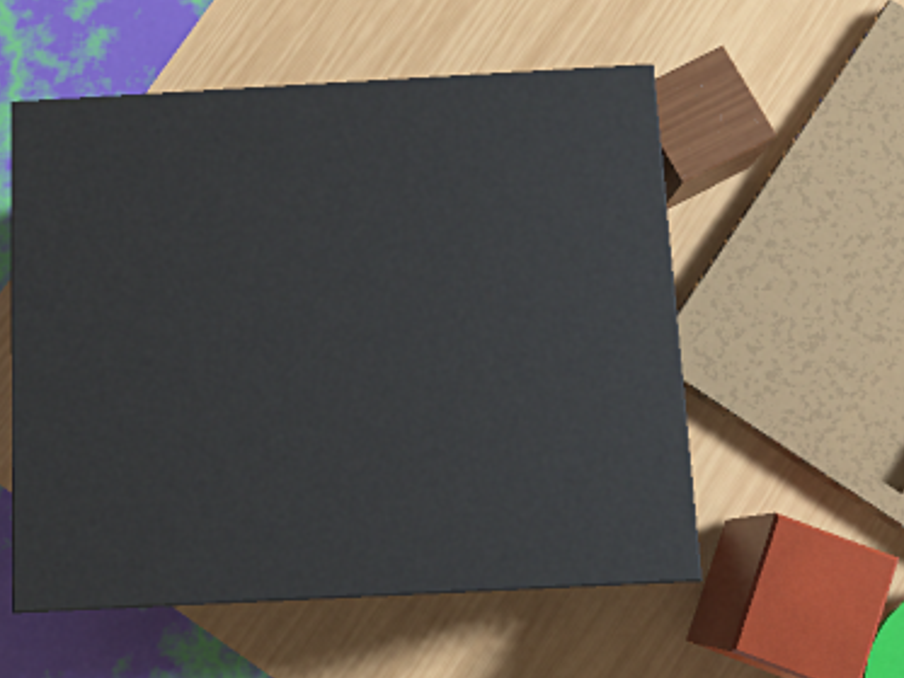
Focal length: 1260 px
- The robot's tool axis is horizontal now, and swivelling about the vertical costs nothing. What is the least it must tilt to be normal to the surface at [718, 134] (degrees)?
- Approximately 90 deg
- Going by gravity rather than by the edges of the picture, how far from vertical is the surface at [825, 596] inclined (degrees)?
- Approximately 90 deg
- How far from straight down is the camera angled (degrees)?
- Approximately 11 deg
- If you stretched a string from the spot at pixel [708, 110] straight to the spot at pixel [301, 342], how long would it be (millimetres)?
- Approximately 157 mm
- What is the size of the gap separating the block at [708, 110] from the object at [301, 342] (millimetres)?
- Approximately 8 mm
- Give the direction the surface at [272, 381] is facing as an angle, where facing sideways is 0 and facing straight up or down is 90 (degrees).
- Approximately 90 deg
